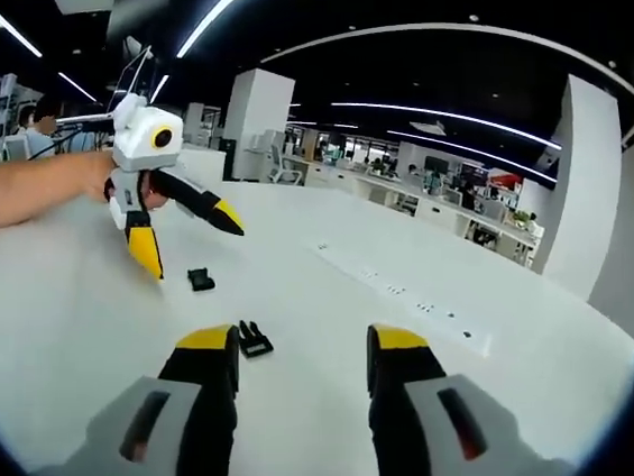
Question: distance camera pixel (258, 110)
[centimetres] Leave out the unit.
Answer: 421.9

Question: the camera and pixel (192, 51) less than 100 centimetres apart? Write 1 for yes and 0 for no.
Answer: 0

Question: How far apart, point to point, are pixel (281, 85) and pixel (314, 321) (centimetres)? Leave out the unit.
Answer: 531.0

